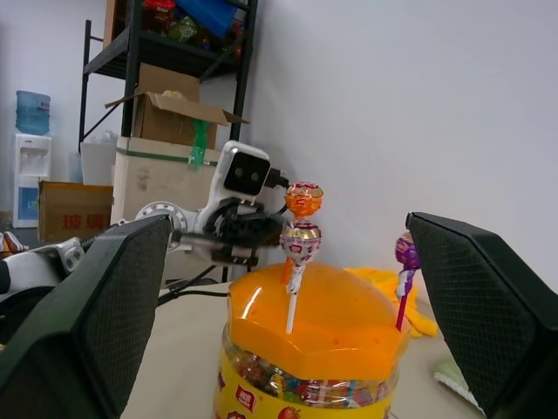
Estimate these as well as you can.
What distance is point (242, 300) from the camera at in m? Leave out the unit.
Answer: 0.251
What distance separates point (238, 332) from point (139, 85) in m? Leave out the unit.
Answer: 1.255
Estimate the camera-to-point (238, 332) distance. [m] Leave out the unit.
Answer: 0.235
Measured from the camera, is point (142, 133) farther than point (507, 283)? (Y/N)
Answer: Y
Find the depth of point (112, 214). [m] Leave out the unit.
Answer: 1.073
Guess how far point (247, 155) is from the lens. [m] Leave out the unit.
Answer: 0.323
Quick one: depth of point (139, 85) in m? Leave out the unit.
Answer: 1.265
